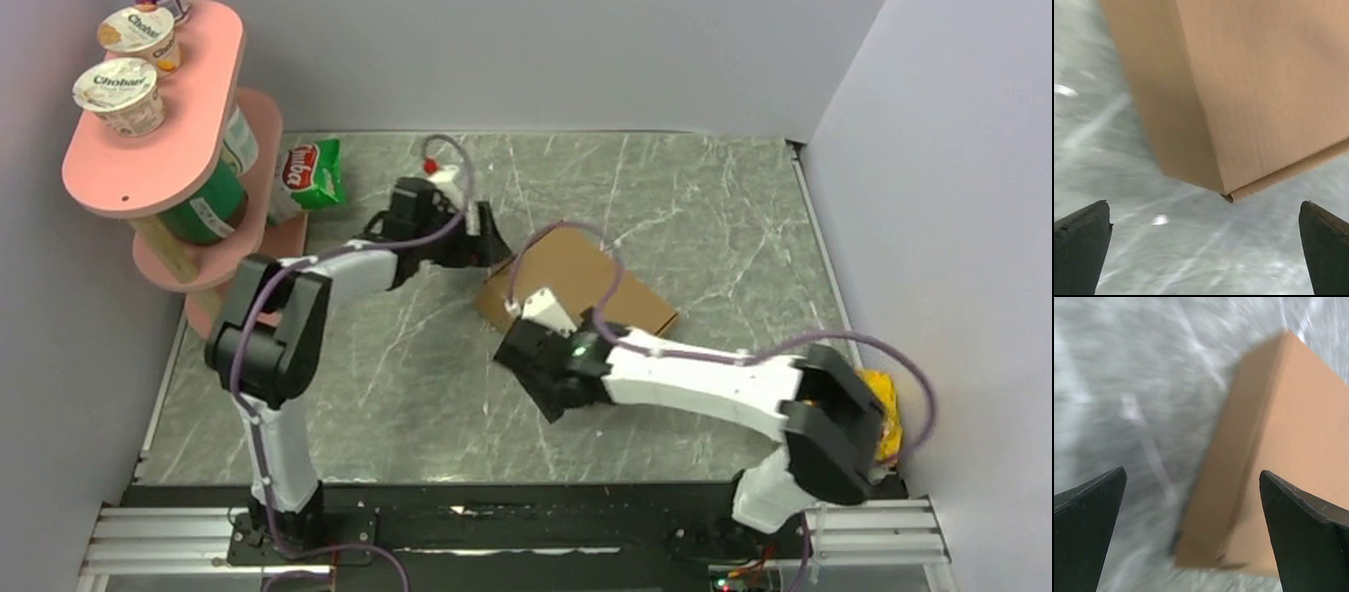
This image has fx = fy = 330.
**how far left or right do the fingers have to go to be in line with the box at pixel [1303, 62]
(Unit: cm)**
right 4.6 cm

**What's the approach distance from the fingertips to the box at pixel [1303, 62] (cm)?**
~5.5 cm

